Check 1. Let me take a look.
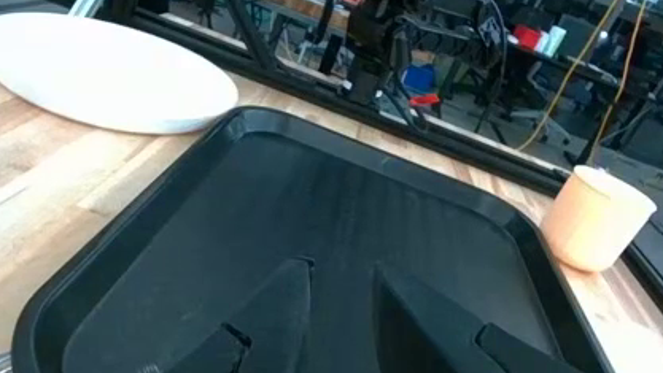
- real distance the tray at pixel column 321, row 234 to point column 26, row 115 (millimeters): 268
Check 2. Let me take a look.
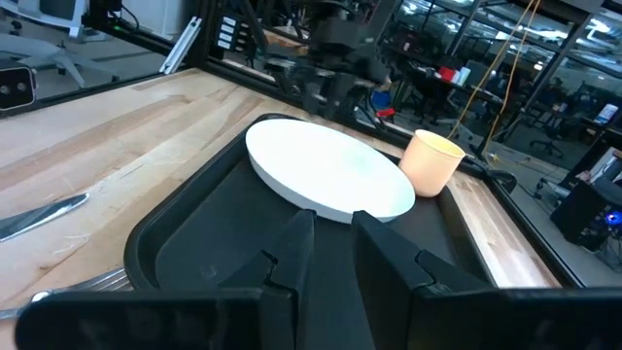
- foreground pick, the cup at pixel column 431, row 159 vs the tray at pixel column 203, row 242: tray
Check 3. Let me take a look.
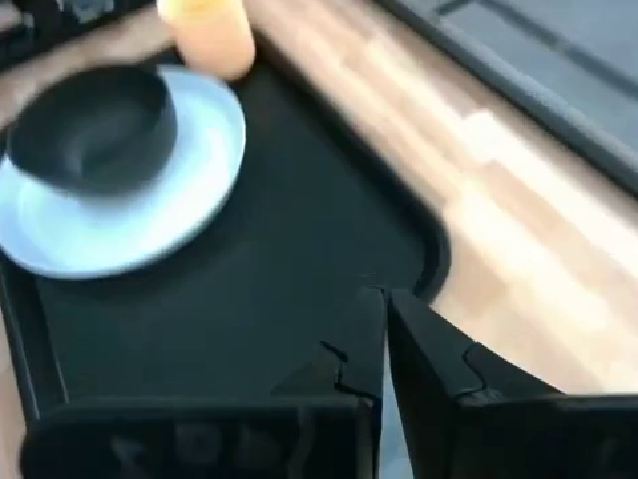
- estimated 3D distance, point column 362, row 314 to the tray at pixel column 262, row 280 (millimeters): 298
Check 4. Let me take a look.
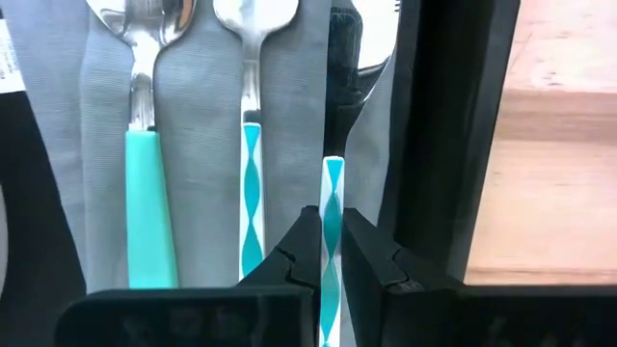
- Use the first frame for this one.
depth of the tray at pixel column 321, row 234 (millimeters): 423
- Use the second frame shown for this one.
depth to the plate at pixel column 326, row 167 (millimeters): 487
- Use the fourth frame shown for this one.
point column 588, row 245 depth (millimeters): 131
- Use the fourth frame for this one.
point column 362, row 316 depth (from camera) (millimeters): 76
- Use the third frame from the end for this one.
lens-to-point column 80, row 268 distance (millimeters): 229
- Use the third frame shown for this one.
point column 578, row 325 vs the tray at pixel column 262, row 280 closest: point column 578, row 325
